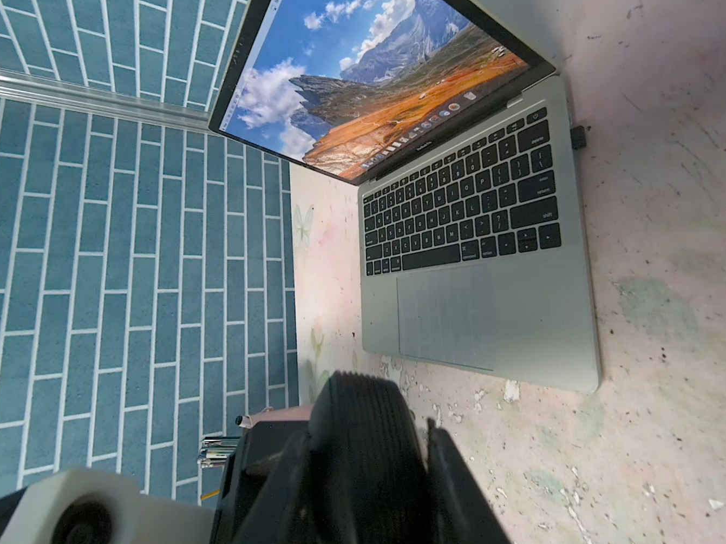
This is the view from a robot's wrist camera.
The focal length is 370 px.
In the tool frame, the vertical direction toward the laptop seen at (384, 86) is up.
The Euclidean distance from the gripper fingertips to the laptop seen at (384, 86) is 275 millimetres.
